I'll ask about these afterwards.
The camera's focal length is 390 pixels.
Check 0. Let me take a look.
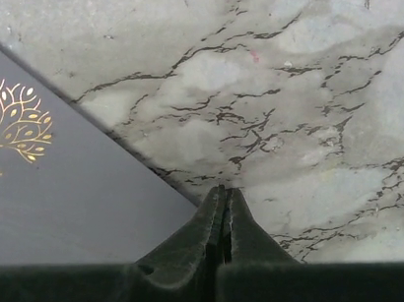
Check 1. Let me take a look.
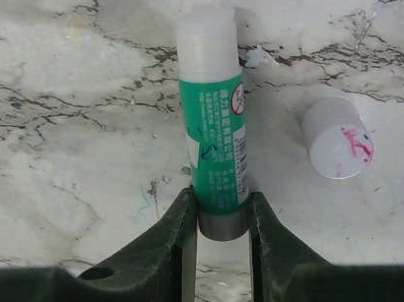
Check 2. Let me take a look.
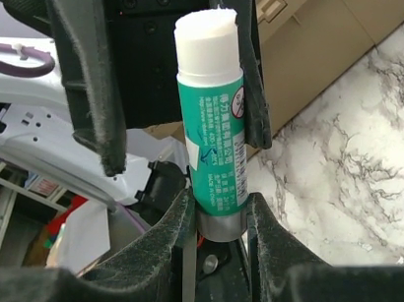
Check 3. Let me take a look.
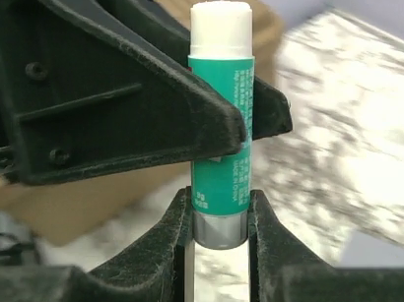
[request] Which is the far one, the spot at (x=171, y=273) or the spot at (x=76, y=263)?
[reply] spot at (x=76, y=263)
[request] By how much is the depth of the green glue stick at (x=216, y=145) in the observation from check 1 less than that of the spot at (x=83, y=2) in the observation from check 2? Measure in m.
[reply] 0.021
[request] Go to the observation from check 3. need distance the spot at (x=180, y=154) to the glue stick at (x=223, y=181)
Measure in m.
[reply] 0.016
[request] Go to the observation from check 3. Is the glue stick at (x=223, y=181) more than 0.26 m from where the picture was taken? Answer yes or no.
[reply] no
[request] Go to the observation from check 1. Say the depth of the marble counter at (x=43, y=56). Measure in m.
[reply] 0.132
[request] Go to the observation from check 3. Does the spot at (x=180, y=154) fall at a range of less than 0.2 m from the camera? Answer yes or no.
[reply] yes
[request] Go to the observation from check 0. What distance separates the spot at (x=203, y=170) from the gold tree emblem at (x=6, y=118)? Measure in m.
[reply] 0.072
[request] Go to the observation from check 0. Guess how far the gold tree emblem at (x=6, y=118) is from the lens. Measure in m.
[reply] 0.143
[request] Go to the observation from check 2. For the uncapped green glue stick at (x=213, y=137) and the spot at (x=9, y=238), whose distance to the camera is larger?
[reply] spot at (x=9, y=238)
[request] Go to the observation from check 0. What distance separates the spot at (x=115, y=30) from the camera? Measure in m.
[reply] 0.134
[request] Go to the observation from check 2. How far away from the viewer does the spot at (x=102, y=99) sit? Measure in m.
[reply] 0.117
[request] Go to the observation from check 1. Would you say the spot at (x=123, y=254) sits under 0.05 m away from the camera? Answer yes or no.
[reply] no
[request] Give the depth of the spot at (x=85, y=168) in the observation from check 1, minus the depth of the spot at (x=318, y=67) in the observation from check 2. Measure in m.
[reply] -0.406
